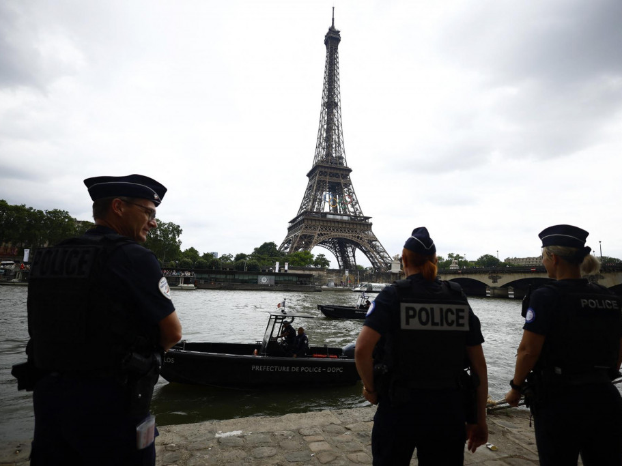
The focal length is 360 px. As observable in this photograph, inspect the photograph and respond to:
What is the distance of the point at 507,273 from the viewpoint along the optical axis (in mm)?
53720

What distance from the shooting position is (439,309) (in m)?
2.52

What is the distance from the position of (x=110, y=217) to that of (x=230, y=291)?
60131 millimetres

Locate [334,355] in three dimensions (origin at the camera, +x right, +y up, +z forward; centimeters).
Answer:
(76, -388, 1128)

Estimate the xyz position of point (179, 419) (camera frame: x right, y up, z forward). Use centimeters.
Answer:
(-284, -406, 776)

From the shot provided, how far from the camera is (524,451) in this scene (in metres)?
4.55

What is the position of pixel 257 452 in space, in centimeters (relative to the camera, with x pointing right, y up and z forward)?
(-67, -273, 445)

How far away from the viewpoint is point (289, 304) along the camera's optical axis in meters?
35.7

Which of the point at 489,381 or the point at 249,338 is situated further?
the point at 249,338

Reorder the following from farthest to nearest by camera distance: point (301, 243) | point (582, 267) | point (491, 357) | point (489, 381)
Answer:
point (301, 243) > point (491, 357) > point (489, 381) > point (582, 267)

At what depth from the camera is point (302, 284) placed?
71.2 meters

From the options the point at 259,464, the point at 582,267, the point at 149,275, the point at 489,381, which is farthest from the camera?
the point at 489,381

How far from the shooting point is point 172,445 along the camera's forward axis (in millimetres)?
4523

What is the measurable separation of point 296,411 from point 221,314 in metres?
19.4

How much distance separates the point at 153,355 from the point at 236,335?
56.5 feet

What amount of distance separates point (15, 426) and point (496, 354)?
16631mm

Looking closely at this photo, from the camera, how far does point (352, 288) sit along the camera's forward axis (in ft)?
255

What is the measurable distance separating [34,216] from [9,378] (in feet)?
231

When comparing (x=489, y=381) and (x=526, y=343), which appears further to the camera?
(x=489, y=381)

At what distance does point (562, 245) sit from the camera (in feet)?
9.76

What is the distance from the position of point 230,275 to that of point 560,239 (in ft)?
230

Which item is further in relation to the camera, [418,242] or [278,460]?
[278,460]

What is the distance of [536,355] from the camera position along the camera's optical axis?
2.73 metres
